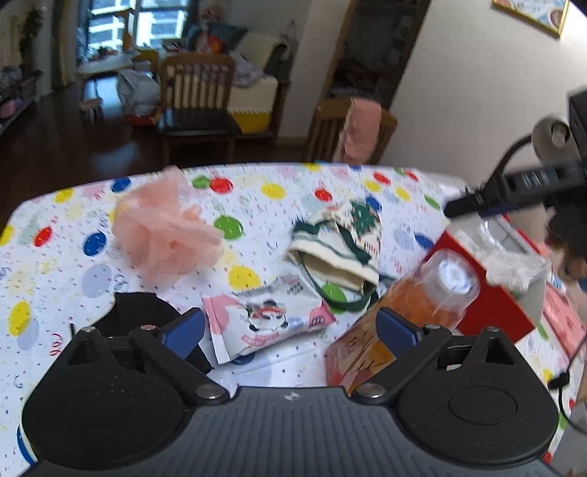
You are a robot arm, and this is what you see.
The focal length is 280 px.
The physical width of the panda drawing comes out to 4 centimeters.
Comparing how far the panda drawing and the cloth @ <359, 133> are from the camera, the nearer is the panda drawing.
